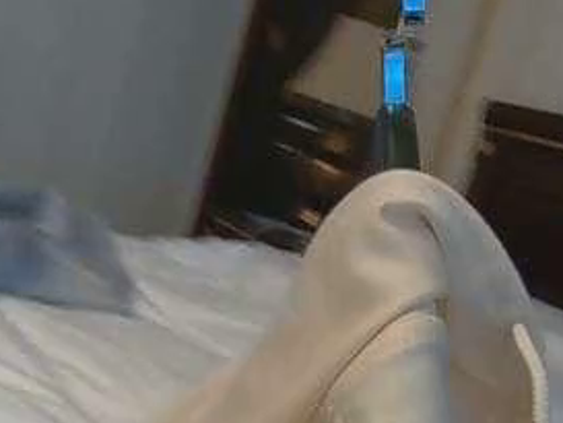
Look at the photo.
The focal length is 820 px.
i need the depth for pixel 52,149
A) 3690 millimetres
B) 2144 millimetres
A
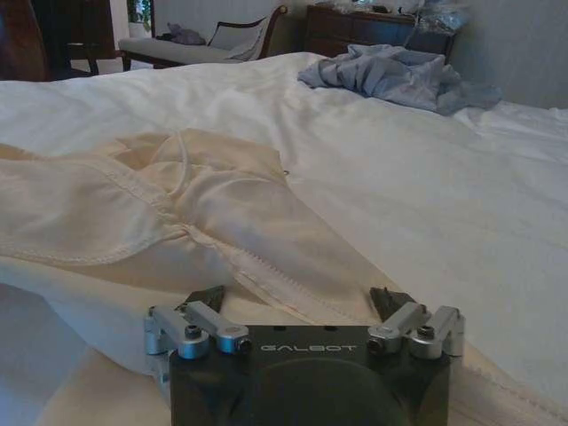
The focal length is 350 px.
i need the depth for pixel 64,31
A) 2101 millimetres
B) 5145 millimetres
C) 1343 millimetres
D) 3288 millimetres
D
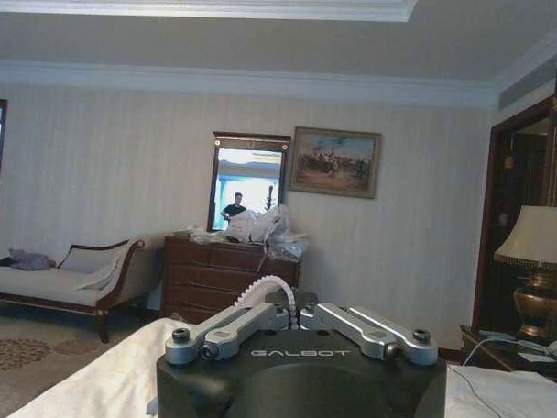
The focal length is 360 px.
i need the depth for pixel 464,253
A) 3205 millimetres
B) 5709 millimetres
A
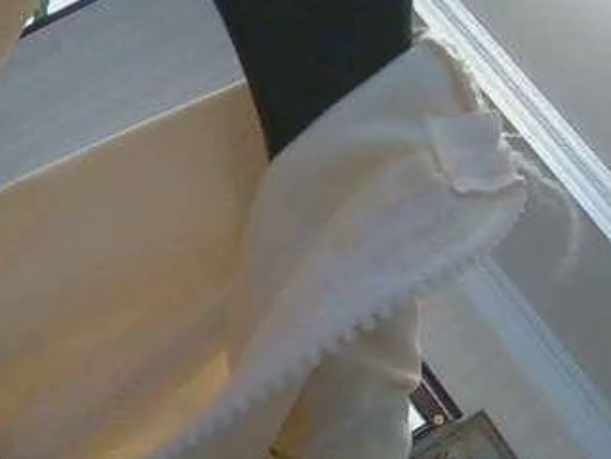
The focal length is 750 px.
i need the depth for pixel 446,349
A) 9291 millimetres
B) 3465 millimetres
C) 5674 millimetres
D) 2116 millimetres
B
